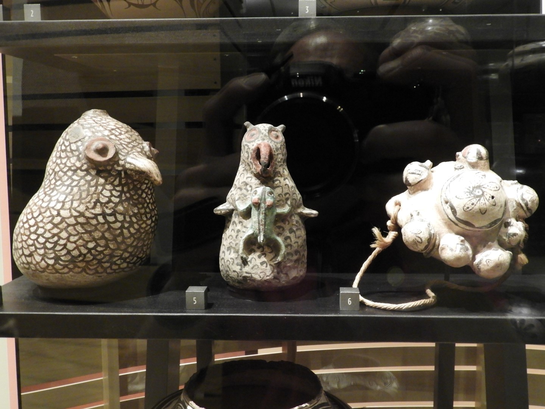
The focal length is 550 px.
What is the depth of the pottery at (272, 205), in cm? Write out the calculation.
Edges: (273, 126), (259, 290)
Physical size ≈ 19.6 cm
Apparent size = √((273 - 259)² + (290 - 126)²) = 165 px
Depth = focal length · physical size / apparent size = 550 · 19.6 / 165 = 65.3 cm
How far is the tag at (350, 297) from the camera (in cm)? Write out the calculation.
Edges: (349, 287), (349, 311)
Physical size ≈ 2.6 cm
Apparent size = 311 - 287 = 24 px
Depth = focal length · physical size / apparent size = 550 · 2.6 / 24 = 59.6 cm
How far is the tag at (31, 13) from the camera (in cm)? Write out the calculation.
Edges: (23, 12), (40, 12)
Physical size ≈ 2.1 cm
Apparent size = 40 - 23 = 17 px
Depth = focal length · physical size / apparent size = 550 · 2.1 / 17 = 67.9 cm
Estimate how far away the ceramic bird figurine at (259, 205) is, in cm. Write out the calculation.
Edges: (273, 125), (258, 290)
Physical size ≈ 19.6 cm
Apparent size = √((273 - 258)² + (290 - 125)²) = 166 px
Depth = focal length · physical size / apparent size = 550 · 19.6 / 166 = 64.9 cm
